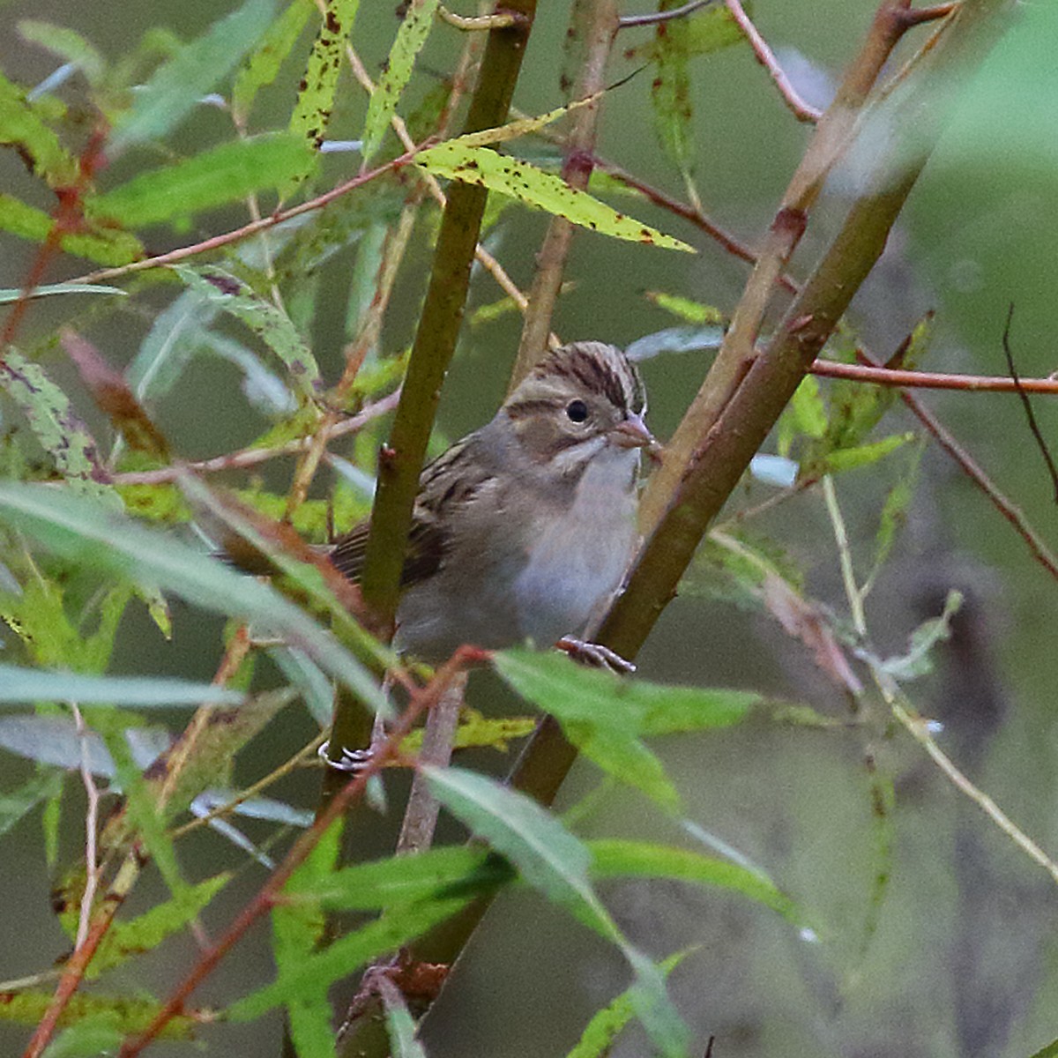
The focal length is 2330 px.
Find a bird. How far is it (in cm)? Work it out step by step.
Location: (525, 515)
Edge pixels: (428, 661), (630, 363)
Span in pixels = sqrt((630 - 428)**2 + (661 - 363)**2) = 360 px
Real span ~ 6.8 cm
Depth = focal length * real span / span in pixels = 2330 * 6.8 / 360 = 44.0 cm
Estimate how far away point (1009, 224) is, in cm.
49.1
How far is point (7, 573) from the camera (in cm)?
29.2
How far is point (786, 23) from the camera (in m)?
0.580
